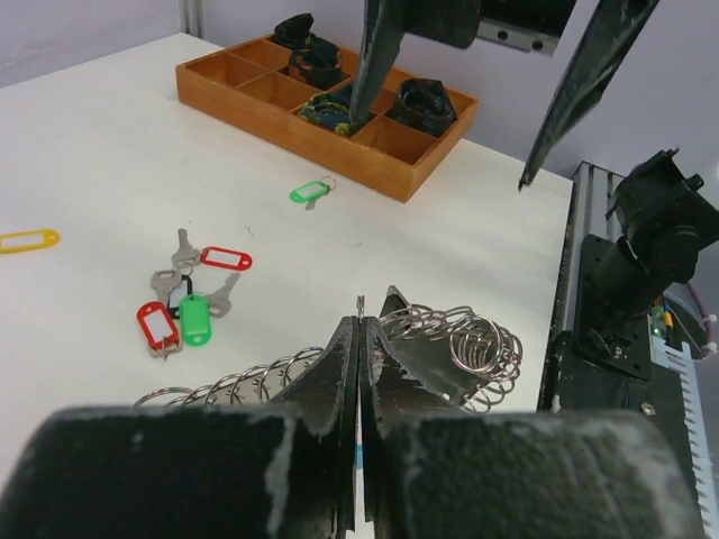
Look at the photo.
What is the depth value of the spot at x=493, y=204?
That's 22.0 inches.
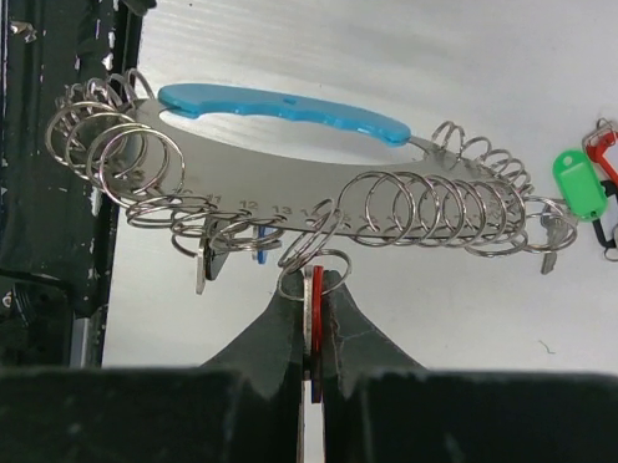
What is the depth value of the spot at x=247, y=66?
That's 11.0 inches.
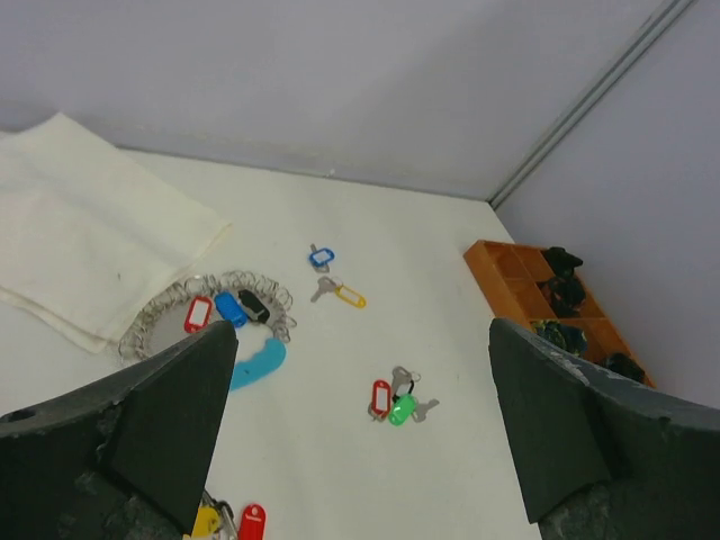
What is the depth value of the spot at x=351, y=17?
That's 22.8 inches.
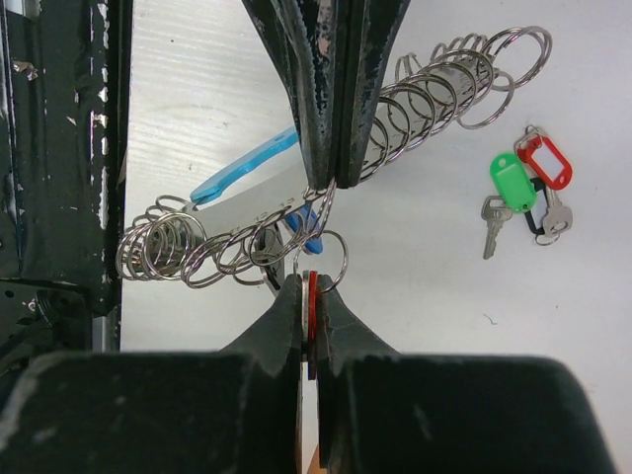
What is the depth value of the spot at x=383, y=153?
That's 5.4 inches.
